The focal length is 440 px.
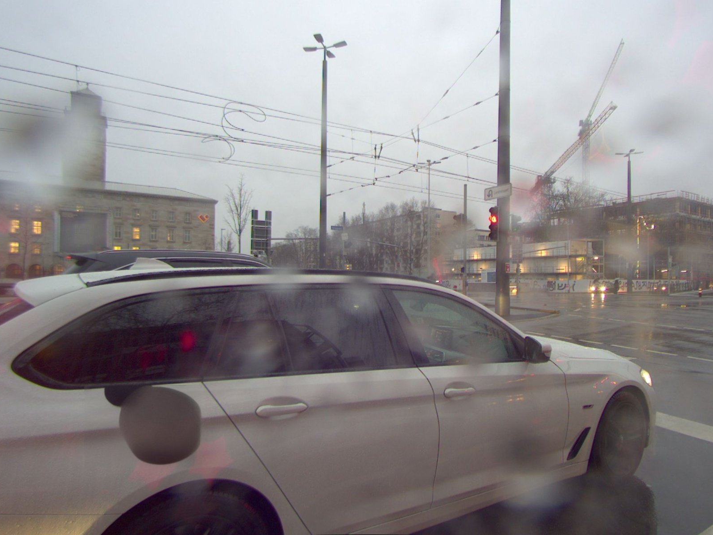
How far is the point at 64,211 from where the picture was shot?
46868 mm

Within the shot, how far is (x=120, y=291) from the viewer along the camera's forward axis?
178cm

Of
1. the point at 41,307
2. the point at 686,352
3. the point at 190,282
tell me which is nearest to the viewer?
the point at 41,307

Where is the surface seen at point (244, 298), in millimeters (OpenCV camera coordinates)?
(-516, 139, 2054)

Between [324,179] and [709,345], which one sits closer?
[709,345]

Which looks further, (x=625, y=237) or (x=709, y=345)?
(x=625, y=237)

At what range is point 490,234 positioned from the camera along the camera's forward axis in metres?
14.8

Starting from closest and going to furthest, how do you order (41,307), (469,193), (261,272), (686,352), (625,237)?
(41,307) < (261,272) < (686,352) < (469,193) < (625,237)

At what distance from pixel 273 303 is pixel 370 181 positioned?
19.8 metres

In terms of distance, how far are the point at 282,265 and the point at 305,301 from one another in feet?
0.96

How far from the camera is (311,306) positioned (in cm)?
223

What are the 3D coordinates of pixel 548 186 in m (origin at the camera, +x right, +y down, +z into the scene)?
(6.17, -2.51, 13.93)

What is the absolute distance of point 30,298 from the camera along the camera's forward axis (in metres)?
1.67

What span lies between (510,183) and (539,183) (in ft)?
3.09

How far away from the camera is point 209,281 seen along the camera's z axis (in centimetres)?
200

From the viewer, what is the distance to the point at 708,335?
10.2 metres

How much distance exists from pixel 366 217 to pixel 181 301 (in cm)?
2176

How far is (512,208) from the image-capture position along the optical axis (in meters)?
14.4

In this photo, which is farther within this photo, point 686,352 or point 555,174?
point 555,174

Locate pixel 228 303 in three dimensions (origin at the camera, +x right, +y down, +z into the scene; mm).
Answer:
(-586, 158, 2036)

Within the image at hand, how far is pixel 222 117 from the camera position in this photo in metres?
2.08

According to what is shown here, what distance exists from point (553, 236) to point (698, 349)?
73.9 m

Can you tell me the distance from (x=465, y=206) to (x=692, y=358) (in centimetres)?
862
